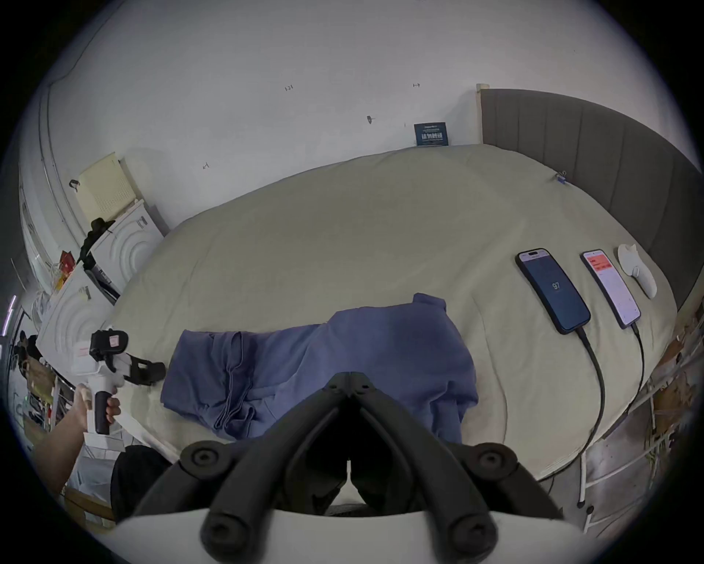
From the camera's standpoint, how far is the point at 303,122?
2.706ft

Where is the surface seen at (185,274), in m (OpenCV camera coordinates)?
(-0.500, -0.024, 0.496)

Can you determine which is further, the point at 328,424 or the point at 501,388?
the point at 501,388

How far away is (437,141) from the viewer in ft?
2.895

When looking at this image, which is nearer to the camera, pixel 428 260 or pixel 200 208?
pixel 428 260

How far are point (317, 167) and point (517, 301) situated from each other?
3.465 feet

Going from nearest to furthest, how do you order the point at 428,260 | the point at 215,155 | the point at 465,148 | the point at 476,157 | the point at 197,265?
the point at 428,260
the point at 197,265
the point at 476,157
the point at 465,148
the point at 215,155

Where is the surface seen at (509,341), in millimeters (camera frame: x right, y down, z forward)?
(184, 69, 193)

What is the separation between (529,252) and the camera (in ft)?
0.847

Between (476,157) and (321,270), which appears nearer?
(321,270)

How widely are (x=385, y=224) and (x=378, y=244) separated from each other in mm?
64

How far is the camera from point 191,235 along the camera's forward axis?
778 mm

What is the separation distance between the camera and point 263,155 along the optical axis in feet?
3.051

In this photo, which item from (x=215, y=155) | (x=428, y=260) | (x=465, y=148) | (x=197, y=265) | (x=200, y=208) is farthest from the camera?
(x=200, y=208)

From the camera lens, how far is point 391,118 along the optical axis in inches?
32.21

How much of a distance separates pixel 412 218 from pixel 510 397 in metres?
0.348

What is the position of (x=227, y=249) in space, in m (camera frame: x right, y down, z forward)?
(-0.353, -0.094, 0.516)

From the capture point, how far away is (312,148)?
0.925m

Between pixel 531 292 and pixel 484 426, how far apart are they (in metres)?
0.192

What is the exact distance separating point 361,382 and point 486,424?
0.548 ft

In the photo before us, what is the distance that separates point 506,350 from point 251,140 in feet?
4.227

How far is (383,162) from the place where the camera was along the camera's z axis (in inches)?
28.84

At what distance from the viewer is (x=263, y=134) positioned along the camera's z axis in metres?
0.845
